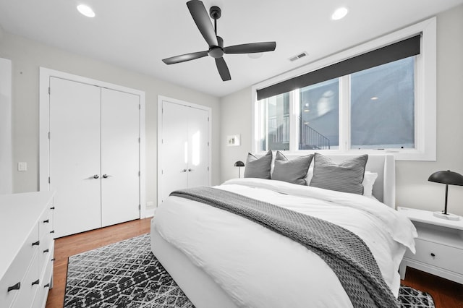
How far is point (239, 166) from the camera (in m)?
3.66
